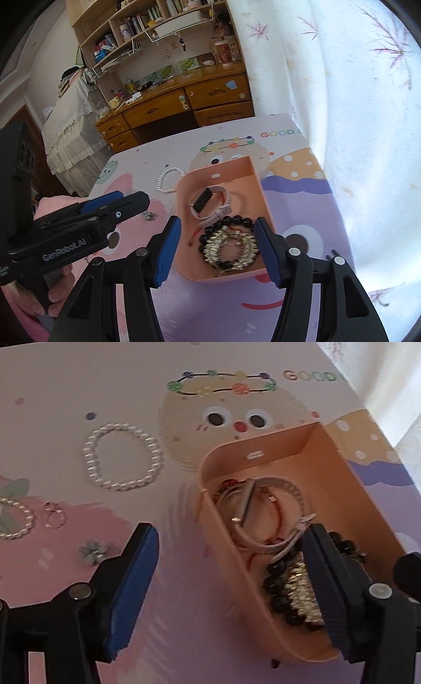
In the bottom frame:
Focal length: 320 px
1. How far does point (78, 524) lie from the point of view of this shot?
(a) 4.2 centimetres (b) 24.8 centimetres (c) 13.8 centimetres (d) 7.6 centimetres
(b)
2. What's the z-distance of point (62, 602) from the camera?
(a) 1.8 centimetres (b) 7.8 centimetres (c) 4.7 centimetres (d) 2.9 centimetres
(b)
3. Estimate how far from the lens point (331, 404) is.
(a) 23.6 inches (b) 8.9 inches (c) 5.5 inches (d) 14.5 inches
(d)
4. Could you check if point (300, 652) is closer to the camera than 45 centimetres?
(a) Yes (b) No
(a)
